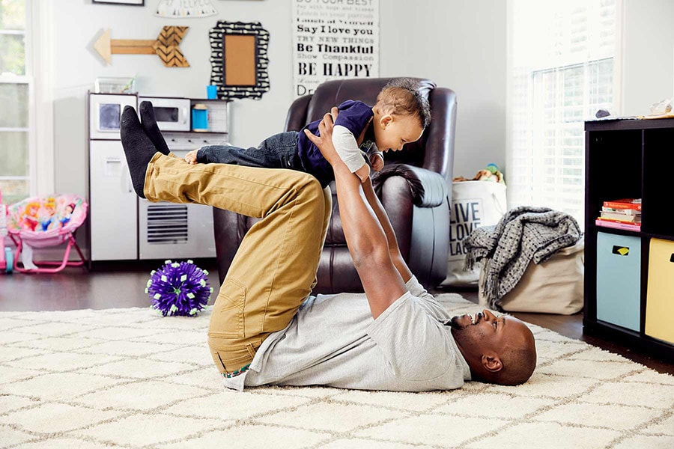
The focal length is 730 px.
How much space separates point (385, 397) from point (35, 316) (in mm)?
1881

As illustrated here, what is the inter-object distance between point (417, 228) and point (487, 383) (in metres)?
1.22

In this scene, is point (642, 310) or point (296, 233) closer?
point (296, 233)

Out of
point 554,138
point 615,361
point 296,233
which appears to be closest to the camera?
point 296,233

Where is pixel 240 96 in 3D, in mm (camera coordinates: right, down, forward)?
(-729, -960, 5496)

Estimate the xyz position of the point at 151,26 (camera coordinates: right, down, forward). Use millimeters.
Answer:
(-1344, -1436, 5301)

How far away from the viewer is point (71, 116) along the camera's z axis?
17.0 ft

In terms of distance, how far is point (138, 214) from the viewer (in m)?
4.98

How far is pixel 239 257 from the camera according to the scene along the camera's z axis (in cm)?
213

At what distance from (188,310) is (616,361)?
176 cm

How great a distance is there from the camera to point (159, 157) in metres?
2.21

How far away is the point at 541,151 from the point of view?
168 inches

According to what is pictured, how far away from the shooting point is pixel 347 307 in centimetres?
214

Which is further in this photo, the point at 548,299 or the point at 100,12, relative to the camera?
the point at 100,12

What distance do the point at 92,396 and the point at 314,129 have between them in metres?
1.02

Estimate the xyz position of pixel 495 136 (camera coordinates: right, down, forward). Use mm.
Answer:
(1027, -570, 4738)

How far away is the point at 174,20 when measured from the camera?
210 inches

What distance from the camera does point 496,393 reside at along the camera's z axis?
2.08 metres

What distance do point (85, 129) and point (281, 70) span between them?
4.90ft

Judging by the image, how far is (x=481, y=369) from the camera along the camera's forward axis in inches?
83.2

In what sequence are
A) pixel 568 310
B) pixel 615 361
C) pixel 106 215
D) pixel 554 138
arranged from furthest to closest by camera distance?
pixel 106 215
pixel 554 138
pixel 568 310
pixel 615 361

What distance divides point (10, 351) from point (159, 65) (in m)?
3.19
